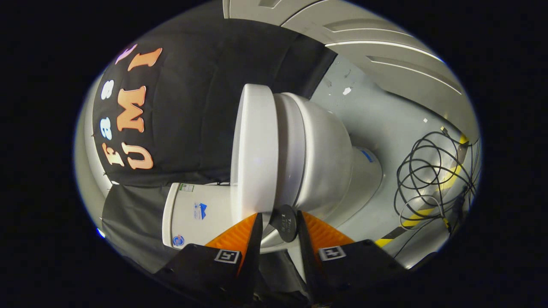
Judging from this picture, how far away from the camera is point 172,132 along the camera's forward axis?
2.886 feet

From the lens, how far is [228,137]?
46.10 inches

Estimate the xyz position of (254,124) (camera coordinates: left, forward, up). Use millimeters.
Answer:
(23, 129, 36)

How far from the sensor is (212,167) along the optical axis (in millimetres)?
1367

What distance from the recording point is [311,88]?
107.0 centimetres

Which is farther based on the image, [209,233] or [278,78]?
[278,78]

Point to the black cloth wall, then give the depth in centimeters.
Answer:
(205,107), 87.6 centimeters

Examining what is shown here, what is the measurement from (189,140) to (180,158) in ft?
0.88

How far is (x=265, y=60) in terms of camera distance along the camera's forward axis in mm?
764

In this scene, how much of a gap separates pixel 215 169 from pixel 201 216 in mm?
1063

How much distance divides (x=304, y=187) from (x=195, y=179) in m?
1.54

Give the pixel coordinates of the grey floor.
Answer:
(385, 115)

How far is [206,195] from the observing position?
1.709 feet

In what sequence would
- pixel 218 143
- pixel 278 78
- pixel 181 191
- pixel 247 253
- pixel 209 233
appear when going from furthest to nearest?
1. pixel 218 143
2. pixel 278 78
3. pixel 181 191
4. pixel 209 233
5. pixel 247 253

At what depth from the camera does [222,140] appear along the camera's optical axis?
1.18m

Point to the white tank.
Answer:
(192,214)

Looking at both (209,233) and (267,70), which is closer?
(209,233)

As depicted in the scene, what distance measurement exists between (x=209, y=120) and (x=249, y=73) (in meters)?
0.52

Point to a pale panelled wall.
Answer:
(385,55)

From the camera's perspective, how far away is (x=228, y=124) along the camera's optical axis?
1.08 meters

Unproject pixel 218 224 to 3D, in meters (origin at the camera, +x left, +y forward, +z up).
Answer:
(0.219, 0.414, -0.289)
